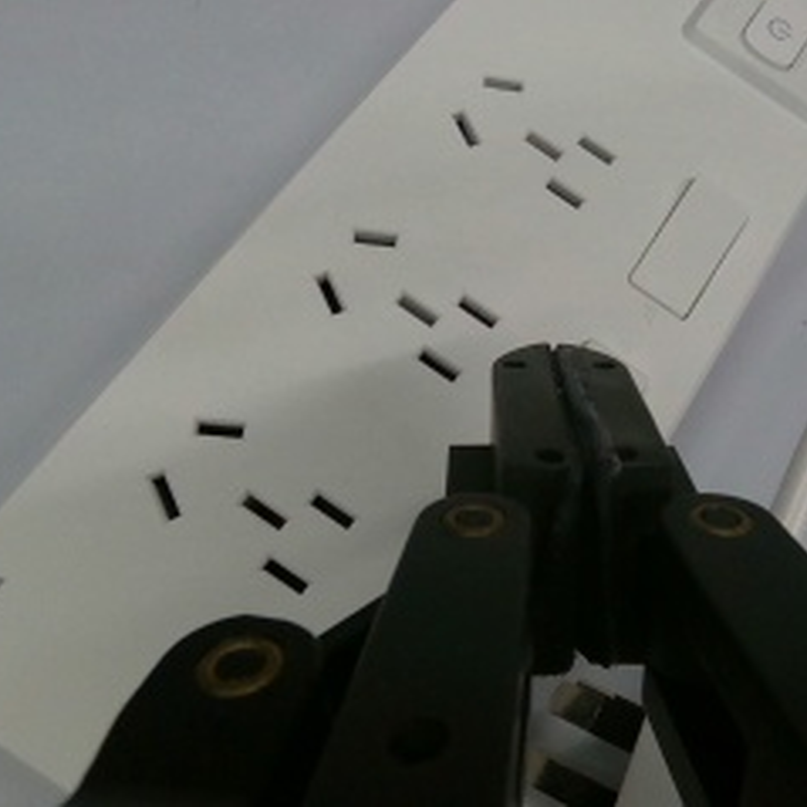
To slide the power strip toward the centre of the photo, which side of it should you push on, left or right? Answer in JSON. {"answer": "right"}
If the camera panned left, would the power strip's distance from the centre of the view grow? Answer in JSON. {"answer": "yes"}
